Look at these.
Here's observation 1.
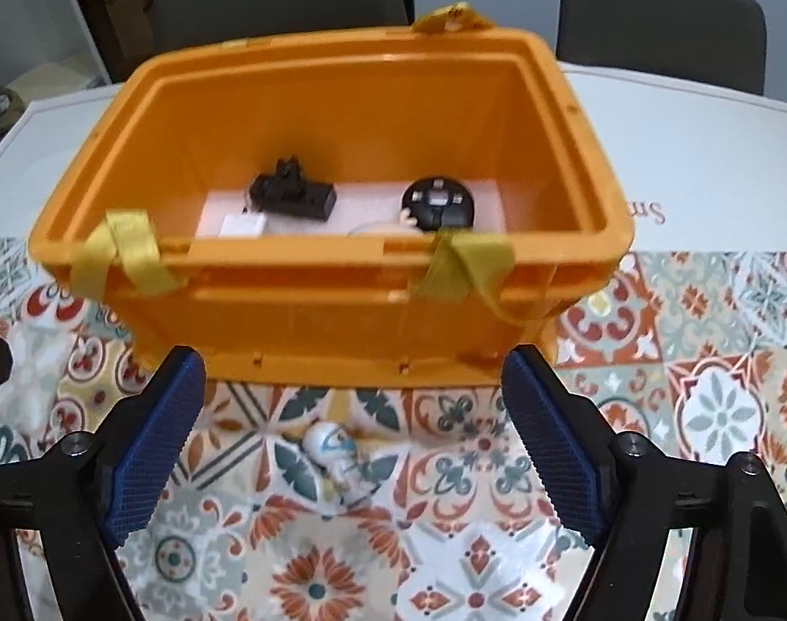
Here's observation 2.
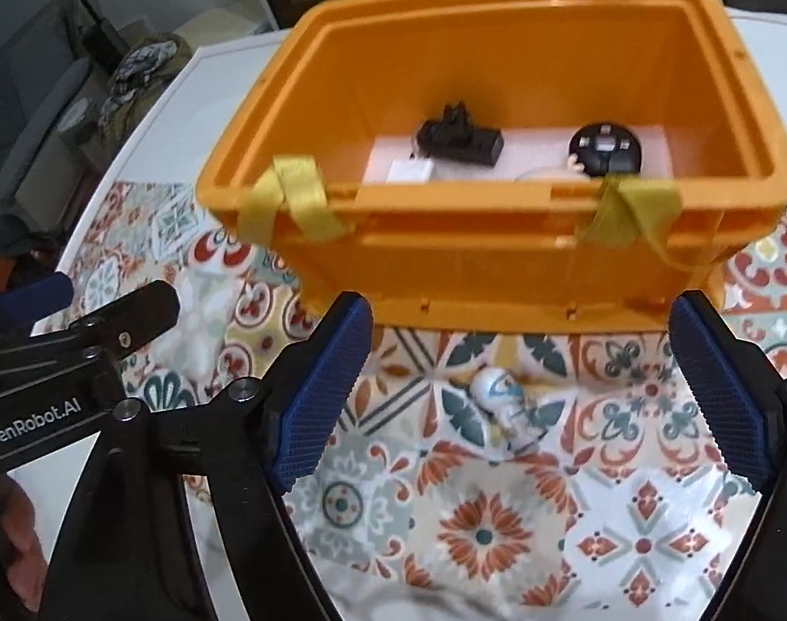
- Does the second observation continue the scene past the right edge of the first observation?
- no
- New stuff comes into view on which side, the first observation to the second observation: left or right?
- left
